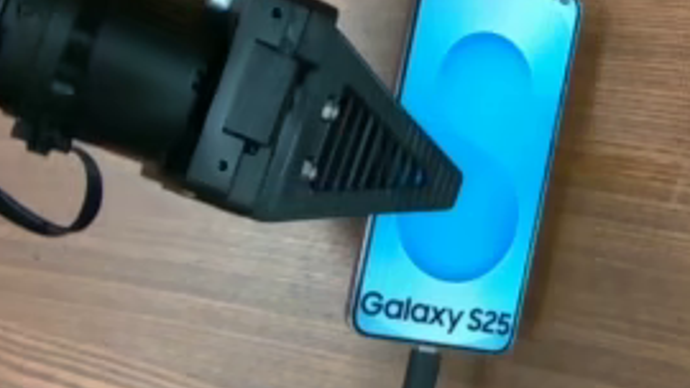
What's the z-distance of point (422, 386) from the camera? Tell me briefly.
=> The range from the camera to point (422, 386) is 12.7 inches.
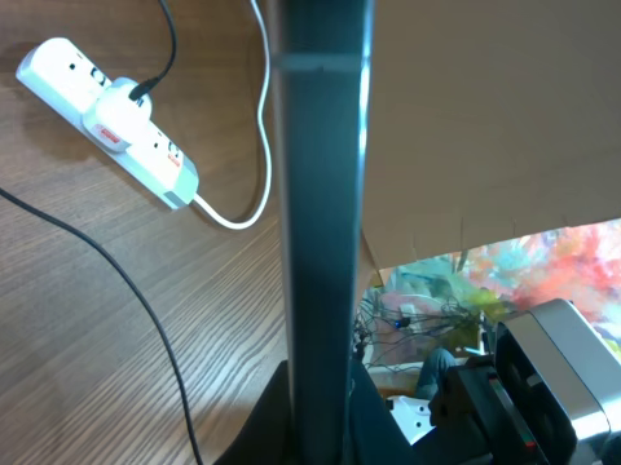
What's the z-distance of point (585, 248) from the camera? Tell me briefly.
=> The range from the camera to point (585, 248) is 88.3 inches.
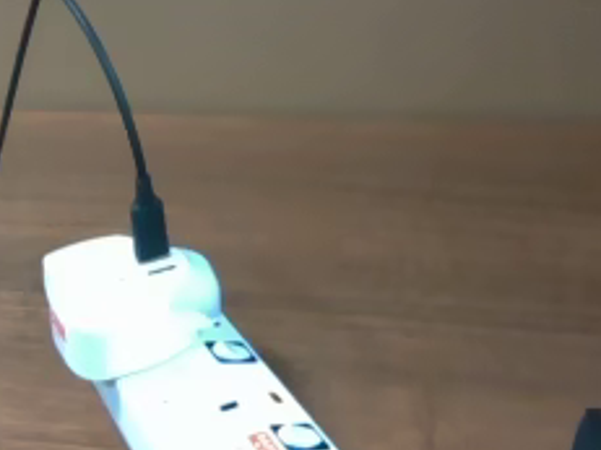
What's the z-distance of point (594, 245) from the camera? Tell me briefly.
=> The range from the camera to point (594, 245) is 20.0 inches.
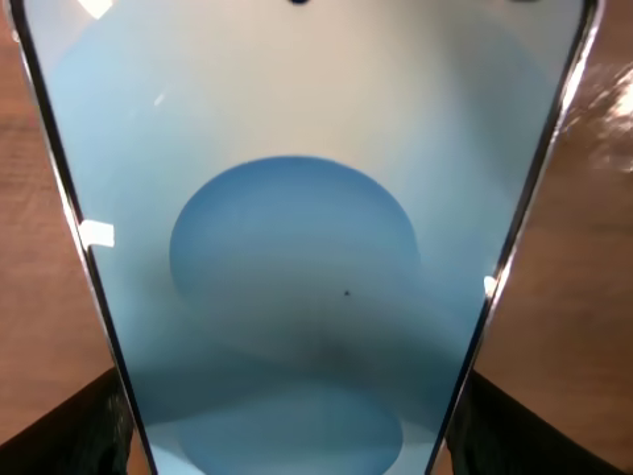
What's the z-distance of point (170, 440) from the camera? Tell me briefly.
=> The range from the camera to point (170, 440) is 3.7 inches.
